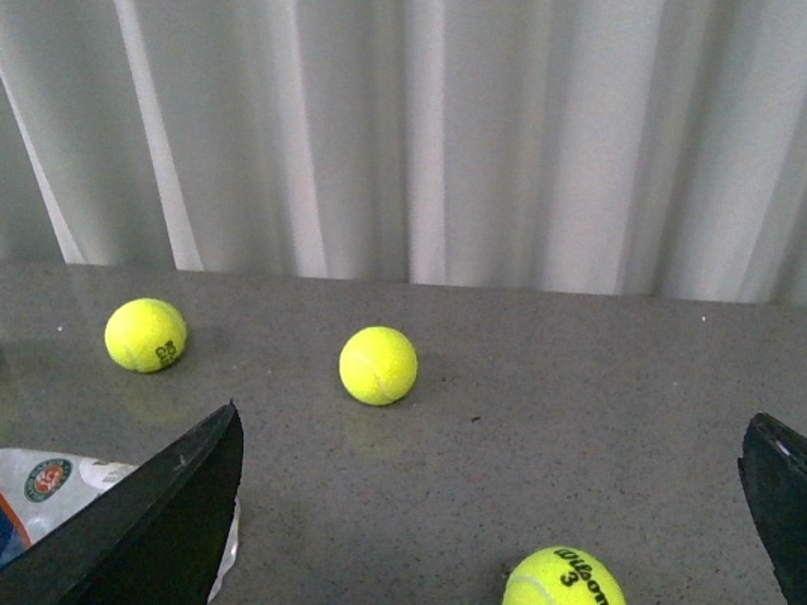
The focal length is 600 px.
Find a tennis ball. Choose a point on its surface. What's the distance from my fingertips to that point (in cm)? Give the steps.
Where the fingertips would meet: pixel (480, 426), depth ~ 10.0 cm
Tennis ball: pixel (561, 599), depth ~ 30.8 cm
Ahead = object depth - fingertip depth = 30.8 - 10.0 = 20.8 cm
Right of the fingertips ~ 5.8 cm
Down from the fingertips ~ 13.7 cm
Distance = sqrt(ahead**2 + right**2 + down**2) = sqrt(20.8**2 + 5.8**2 + 13.7**2) = 25.6 cm
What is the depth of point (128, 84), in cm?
63.9
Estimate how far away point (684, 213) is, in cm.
69.0
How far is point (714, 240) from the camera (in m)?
0.68
